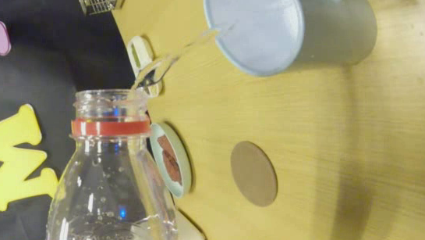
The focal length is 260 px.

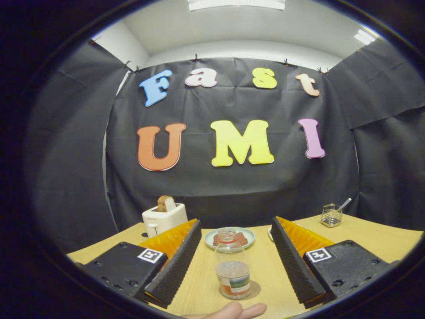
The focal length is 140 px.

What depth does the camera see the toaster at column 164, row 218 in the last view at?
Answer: It's 44.2 centimetres away.
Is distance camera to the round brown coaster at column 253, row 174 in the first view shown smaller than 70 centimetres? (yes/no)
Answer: Yes
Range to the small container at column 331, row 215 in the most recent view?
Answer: Approximately 43.1 centimetres.
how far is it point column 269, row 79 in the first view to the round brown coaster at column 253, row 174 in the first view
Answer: That's roughly 17.1 centimetres.
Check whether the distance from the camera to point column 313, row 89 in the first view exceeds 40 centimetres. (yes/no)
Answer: No
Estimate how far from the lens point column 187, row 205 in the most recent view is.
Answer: I'd say 71.1 centimetres.
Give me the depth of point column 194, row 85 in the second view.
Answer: It's 88.3 centimetres away.
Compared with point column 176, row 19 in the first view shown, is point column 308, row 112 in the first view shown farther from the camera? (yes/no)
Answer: No
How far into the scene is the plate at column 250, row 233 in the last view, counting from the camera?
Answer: About 50.5 centimetres.
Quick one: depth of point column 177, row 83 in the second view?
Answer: Its depth is about 89.6 centimetres.
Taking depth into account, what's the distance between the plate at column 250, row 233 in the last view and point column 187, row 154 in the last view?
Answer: Roughly 54.3 centimetres in a straight line.
